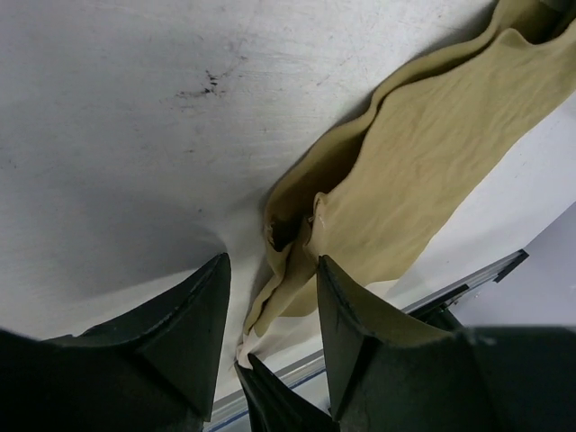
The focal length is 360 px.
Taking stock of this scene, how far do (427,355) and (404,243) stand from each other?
0.21 m

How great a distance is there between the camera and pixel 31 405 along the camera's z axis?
0.04m

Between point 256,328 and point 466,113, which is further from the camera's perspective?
point 256,328

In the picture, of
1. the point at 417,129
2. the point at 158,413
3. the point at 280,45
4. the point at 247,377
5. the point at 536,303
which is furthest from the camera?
the point at 536,303

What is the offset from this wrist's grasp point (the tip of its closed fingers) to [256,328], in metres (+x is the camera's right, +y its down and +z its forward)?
(-0.012, 0.048, 0.061)

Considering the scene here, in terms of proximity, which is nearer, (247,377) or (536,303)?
(247,377)

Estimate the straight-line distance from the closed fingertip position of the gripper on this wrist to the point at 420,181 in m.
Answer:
0.09

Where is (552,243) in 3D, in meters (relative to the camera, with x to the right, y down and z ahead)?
(0.525, 0.046, 0.690)

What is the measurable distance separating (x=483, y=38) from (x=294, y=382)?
406 mm

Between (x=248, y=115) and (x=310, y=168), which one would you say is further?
(x=310, y=168)

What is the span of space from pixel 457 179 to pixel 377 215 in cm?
6.5

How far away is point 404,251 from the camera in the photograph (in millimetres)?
260

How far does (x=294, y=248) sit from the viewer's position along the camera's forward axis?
0.17 meters

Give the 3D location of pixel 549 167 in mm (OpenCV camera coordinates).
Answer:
(255, -51, 339)

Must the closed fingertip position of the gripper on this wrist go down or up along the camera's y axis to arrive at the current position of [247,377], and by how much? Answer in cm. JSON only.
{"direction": "down", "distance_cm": 9.0}

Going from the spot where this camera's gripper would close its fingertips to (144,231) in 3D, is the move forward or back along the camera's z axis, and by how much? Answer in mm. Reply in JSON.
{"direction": "back", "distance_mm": 32}

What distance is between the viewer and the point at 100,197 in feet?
0.32

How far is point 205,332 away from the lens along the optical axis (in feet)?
0.35

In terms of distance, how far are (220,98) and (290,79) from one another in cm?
2.2

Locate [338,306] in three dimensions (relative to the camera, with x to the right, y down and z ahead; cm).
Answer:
(1.3, 2.2, 9.0)

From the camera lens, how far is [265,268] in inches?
7.11

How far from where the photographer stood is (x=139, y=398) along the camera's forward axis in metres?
0.06

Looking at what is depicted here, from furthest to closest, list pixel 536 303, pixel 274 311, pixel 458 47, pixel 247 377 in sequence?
pixel 536 303 > pixel 247 377 > pixel 274 311 > pixel 458 47

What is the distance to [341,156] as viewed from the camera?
14.0cm

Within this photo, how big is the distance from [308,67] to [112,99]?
5.5cm

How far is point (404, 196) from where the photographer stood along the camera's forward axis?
191 millimetres
